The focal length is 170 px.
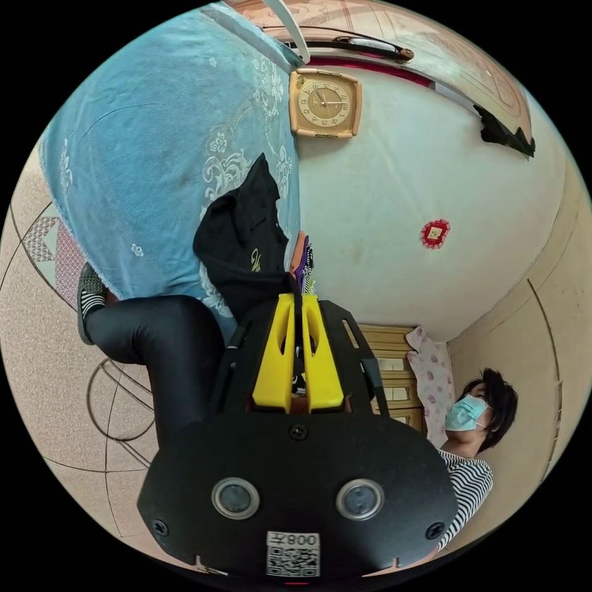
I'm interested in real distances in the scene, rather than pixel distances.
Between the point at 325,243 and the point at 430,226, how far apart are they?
3.482ft

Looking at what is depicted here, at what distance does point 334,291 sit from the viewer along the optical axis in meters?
2.250

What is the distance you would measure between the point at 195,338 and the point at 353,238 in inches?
63.23

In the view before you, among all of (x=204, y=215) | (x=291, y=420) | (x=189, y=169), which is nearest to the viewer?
(x=291, y=420)

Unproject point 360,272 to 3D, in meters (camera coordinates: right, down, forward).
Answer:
(0.725, -0.331, 1.889)

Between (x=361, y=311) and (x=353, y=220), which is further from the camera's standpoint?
(x=361, y=311)

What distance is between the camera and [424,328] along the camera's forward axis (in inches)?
107.03

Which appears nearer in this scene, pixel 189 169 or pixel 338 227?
pixel 189 169

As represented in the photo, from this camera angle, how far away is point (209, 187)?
27.9cm

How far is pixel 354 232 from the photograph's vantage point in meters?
1.488

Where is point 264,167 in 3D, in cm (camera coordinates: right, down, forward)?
(-11.5, -46.7, 49.4)

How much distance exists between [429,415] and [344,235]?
278.5cm

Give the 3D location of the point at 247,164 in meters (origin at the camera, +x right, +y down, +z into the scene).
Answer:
(-0.149, -0.412, 0.413)

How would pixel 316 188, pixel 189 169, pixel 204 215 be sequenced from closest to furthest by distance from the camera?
1. pixel 189 169
2. pixel 204 215
3. pixel 316 188

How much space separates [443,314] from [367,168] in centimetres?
261.3

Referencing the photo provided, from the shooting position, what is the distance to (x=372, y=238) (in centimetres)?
151.4

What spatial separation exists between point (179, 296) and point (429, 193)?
1.755 metres

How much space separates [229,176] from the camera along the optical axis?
339 millimetres

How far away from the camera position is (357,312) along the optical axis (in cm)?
258.9

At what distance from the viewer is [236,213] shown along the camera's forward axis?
0.375 meters

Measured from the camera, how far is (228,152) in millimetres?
301

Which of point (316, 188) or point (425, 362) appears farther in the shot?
point (425, 362)

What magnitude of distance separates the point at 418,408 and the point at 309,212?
3.067m
